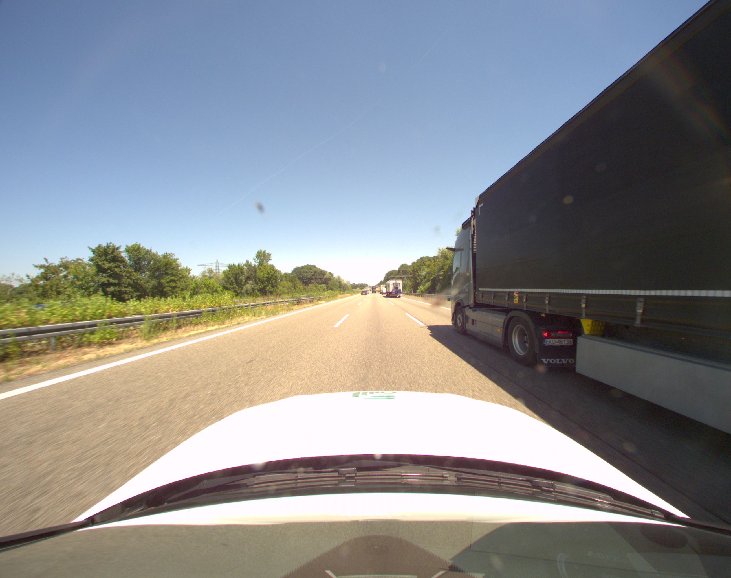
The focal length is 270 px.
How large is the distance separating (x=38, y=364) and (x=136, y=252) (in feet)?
124

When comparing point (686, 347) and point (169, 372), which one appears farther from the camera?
point (169, 372)

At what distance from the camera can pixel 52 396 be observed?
418cm

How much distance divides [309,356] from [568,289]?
5.18 meters

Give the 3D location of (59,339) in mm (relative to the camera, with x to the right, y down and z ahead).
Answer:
(-8132, 1356, 7161)

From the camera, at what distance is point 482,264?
746cm

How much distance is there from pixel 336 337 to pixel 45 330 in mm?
7317

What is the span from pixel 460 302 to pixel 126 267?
41.7 meters

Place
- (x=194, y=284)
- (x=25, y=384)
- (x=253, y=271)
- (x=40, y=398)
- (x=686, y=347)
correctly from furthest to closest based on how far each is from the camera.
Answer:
(x=253, y=271) > (x=194, y=284) > (x=25, y=384) > (x=40, y=398) > (x=686, y=347)

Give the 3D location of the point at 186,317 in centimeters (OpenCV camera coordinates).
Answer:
(-792, 126, 1176)

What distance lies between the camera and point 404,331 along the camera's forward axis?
391 inches

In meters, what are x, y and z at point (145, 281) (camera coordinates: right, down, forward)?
(-29.88, -0.74, 36.30)

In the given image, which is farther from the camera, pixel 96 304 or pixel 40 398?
pixel 96 304

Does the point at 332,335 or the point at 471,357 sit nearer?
the point at 471,357

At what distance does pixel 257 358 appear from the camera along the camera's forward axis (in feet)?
21.0

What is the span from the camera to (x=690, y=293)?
2524mm

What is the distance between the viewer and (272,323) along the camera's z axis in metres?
13.4

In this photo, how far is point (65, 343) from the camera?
761 cm

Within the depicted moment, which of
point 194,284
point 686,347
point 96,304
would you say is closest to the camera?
point 686,347

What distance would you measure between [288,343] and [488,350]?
5.49 meters

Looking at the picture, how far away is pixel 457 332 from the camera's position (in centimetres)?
976

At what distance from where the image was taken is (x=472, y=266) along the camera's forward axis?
8.13 meters

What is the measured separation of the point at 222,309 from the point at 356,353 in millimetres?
10630
